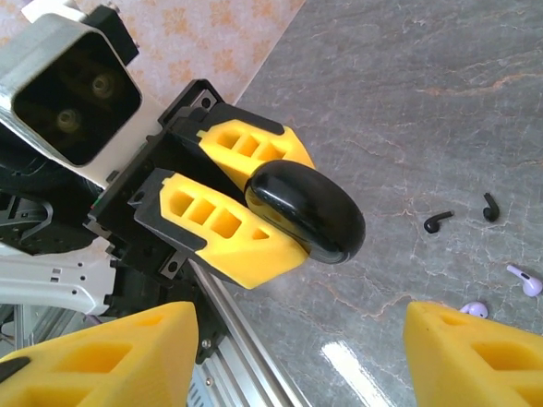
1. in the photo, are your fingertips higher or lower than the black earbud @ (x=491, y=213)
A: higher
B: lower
B
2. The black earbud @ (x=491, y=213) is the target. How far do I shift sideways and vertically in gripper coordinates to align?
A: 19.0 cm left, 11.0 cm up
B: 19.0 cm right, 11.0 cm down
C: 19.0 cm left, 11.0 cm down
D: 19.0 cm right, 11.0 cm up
B
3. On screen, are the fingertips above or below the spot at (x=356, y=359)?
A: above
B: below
A
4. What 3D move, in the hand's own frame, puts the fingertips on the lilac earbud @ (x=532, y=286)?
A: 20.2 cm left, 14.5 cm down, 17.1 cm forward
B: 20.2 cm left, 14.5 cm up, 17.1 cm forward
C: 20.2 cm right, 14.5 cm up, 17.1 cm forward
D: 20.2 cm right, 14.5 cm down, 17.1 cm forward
D
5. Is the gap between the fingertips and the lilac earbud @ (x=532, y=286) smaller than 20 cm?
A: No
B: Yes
A
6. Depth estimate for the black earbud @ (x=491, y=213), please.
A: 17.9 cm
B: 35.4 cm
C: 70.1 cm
B
